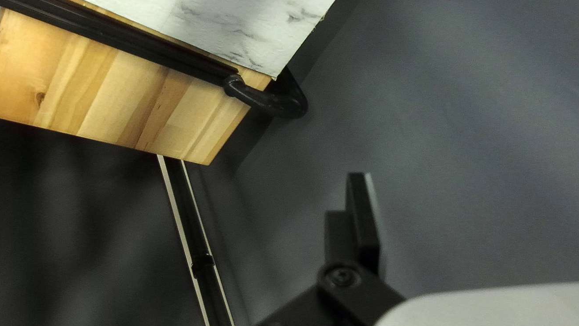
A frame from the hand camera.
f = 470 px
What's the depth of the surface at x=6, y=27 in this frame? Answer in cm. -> ~44.2 cm
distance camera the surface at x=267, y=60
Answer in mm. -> ~555 mm
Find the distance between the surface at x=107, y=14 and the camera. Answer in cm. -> ~46.2 cm
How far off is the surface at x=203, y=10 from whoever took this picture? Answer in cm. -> ~48.7 cm
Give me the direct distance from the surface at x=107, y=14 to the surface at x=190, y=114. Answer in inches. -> ~6.2 in
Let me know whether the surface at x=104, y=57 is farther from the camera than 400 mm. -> yes
